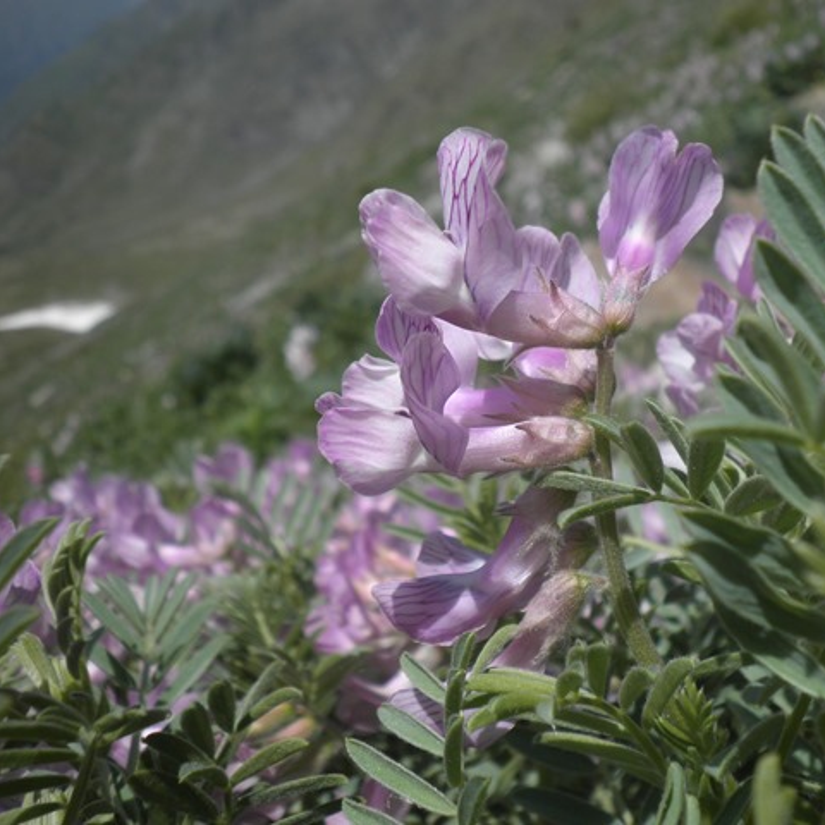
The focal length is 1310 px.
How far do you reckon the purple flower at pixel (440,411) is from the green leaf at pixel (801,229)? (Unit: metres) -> Roughly 0.035 metres.
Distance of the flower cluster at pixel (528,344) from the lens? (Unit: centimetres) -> Roughly 12.1 centimetres.
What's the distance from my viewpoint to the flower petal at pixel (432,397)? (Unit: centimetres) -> Roughly 11.4 centimetres.
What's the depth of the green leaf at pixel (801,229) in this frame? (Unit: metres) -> Roughly 0.109 metres.
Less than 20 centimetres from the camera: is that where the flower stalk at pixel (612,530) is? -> Yes.
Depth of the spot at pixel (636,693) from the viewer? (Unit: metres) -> Roughly 0.108 metres.
